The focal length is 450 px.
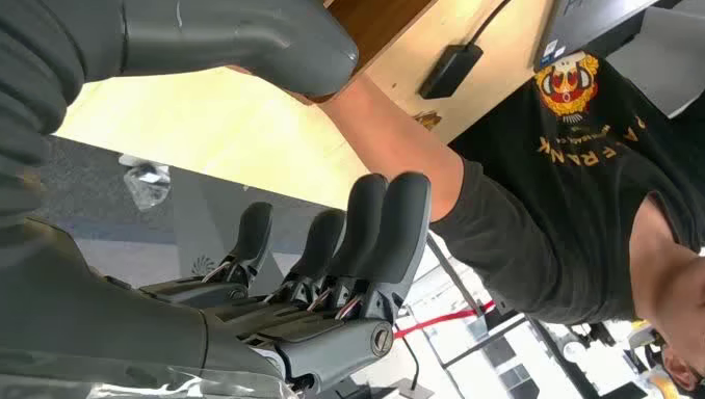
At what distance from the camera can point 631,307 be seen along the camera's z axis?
0.537 meters

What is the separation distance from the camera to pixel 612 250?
0.534 meters

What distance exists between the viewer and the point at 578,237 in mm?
544

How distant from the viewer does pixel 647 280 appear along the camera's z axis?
527 mm

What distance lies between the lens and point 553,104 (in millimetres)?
621

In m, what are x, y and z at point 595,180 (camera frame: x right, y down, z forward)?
(0.305, -0.024, 0.565)

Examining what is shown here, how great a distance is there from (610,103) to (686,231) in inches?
7.45

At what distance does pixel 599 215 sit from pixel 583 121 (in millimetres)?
140

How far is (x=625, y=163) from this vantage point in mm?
566

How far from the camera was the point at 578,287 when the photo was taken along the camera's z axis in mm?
519

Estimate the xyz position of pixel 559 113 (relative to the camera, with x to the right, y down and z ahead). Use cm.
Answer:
(28.3, -11.6, 61.8)

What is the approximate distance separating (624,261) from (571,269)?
0.231 ft

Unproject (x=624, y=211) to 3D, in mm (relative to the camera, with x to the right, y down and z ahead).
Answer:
(330, 15, 544)

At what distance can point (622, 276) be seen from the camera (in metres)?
0.528

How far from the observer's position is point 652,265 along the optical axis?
527 mm
